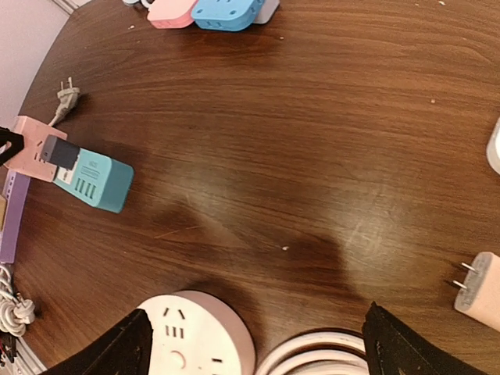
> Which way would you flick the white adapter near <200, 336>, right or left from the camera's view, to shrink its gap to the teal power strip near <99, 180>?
left
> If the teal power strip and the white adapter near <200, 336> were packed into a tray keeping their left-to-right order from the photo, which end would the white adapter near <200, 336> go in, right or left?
right
